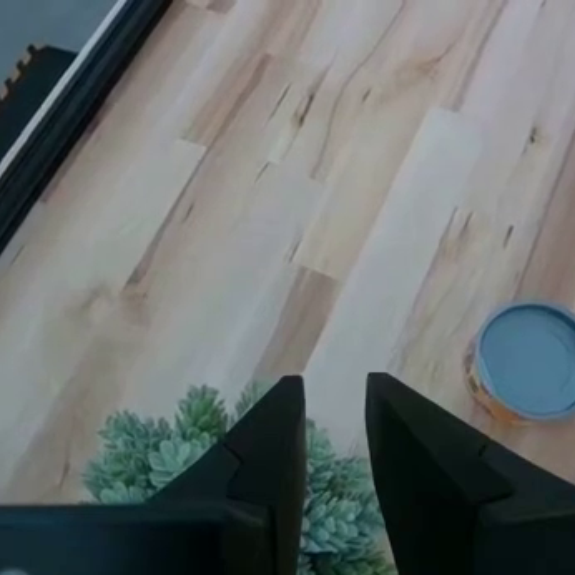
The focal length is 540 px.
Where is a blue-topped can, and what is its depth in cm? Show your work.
Position in the image: (535, 358)
Edge pixels: (528, 303), (539, 419)
Apparent size = sqrt((539 - 528)^2 + (419 - 303)^2) = 117 px
Physical size ≈ 6.3 cm
Depth = focal length * physical size / apparent size = 540 * 6.3 / 117 = 29.1 cm
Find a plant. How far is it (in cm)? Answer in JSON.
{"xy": [152, 449], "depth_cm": 20.3}
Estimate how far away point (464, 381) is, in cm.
31.5
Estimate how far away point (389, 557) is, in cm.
21.2
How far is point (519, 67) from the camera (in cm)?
38.7
